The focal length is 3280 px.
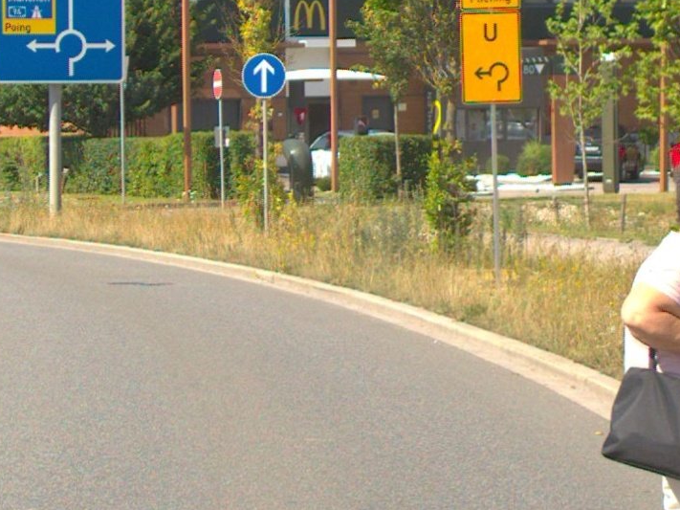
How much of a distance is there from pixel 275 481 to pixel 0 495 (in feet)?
4.65

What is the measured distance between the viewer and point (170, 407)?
746 inches

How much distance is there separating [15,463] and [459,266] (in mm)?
15000

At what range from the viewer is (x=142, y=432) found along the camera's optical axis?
56.6 feet

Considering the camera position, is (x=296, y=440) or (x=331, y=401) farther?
(x=331, y=401)

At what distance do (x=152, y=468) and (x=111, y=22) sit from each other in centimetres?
4586

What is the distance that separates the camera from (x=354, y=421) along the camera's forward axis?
18010mm

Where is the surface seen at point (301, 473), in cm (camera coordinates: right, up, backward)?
(-18, -99, -1507)

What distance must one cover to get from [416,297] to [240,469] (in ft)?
52.2

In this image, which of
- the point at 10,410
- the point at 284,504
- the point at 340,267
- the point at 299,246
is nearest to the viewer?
the point at 284,504

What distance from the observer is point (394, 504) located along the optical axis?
1383cm

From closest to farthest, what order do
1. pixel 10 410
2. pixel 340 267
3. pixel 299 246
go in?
1. pixel 10 410
2. pixel 340 267
3. pixel 299 246

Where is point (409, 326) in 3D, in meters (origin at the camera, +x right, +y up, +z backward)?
(0.58, -0.60, -27.47)

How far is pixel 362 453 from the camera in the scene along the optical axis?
53.1 feet

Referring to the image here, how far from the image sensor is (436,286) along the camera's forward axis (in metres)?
30.3

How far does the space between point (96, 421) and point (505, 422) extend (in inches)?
88.9

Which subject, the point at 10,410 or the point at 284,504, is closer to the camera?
the point at 284,504

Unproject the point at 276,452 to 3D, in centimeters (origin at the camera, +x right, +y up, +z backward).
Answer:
(-31, -96, -1610)

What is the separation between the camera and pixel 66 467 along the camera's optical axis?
15.2 metres

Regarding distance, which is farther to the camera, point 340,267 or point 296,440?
point 340,267

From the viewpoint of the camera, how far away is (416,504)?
45.3ft

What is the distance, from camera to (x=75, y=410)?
1848 centimetres

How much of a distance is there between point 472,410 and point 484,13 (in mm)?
13541
